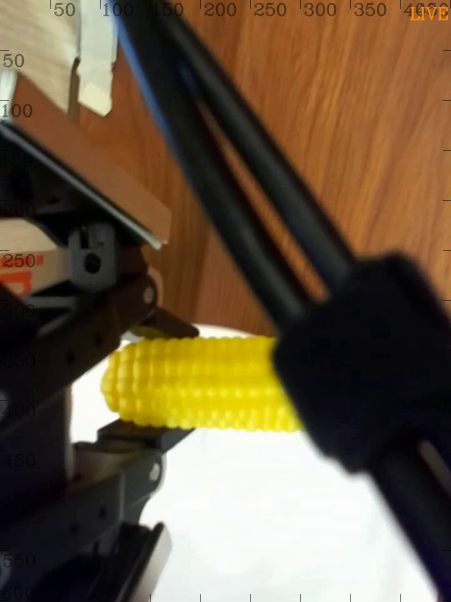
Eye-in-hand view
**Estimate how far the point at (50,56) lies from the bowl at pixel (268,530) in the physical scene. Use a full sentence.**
The direct distance between the bowl at pixel (268,530) and the point at (50,56) works out to 12.6 in.

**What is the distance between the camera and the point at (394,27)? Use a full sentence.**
The estimated depth of the point at (394,27) from the camera is 9.4 in.

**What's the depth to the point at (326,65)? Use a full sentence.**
From the lens, the point at (326,65) is about 10.0 in away.

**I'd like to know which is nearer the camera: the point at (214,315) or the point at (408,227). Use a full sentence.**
In the depth comparison of the point at (214,315) and the point at (408,227), the closer one is the point at (408,227).

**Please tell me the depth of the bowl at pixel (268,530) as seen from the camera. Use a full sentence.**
The estimated depth of the bowl at pixel (268,530) from the camera is 11.1 in.

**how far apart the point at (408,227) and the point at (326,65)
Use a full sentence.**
Between the point at (408,227) and the point at (326,65), the distance is 3.9 in.

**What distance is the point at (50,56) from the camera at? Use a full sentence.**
The camera sees the point at (50,56) at a depth of 11.1 in.

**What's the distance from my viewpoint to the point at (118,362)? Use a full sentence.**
The camera's distance to the point at (118,362) comes out to 5.9 in.

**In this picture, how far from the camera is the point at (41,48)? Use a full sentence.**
In this image, the depth of the point at (41,48) is roughly 10.9 in.

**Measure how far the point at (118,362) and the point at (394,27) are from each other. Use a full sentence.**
The distance from the point at (118,362) to the point at (394,27) is 8.7 in.

